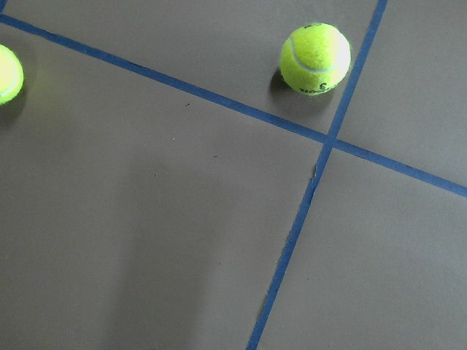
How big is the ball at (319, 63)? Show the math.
Actual size ≈ 6.5 cm
Endpoints: (290, 34), (338, 82)
Size in pixels = sqrt((338 - 290)^2 + (82 - 34)^2) = 68 px
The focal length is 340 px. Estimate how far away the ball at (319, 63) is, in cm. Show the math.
Depth = focal length * actual size / size in pixels = 340 * 6.5 / 68 = 32.5 cm
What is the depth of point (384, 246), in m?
0.359
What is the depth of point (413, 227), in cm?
35.9
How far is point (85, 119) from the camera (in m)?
0.373
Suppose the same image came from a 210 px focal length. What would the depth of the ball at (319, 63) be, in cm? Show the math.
Depth = focal length * actual size / size in pixels = 210 * 6.5 / 68 = 20.1 cm
